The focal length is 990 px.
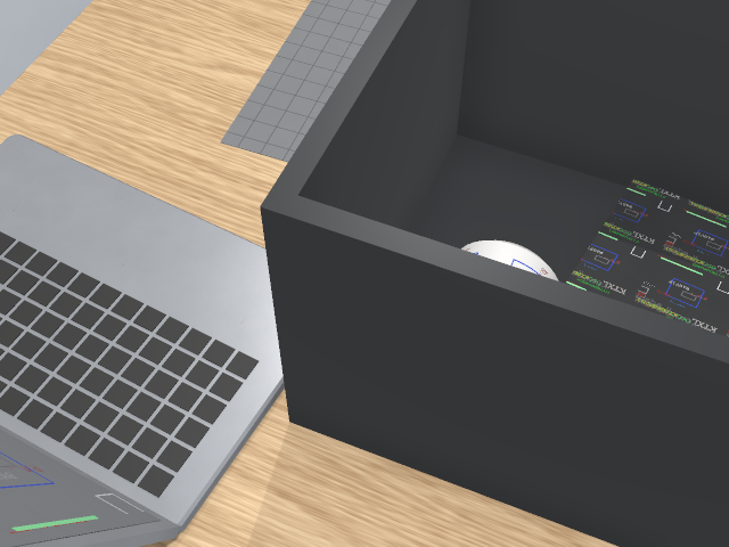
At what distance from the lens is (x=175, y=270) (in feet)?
2.336

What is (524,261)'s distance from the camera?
2.080ft

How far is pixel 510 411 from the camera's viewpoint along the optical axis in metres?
0.529

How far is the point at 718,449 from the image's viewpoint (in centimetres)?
47.7

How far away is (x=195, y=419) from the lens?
64.2cm

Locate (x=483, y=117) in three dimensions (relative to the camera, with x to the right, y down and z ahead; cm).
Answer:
(9.4, -12.3, 77.6)

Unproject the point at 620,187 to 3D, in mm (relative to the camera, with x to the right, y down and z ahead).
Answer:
(201, -68, 769)

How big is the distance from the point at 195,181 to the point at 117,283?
11.4 cm

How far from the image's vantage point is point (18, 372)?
663mm

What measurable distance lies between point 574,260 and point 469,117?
0.146 meters

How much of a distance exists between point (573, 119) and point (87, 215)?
0.370m

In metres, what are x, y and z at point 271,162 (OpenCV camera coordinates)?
(-0.074, -0.088, 0.789)

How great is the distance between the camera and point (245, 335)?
2.229 ft

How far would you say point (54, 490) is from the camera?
1.826 ft

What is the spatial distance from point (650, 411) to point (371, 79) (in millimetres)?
226

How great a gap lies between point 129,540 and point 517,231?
14.23 inches

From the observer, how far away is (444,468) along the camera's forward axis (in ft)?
2.016

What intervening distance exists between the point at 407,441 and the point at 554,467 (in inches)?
3.75
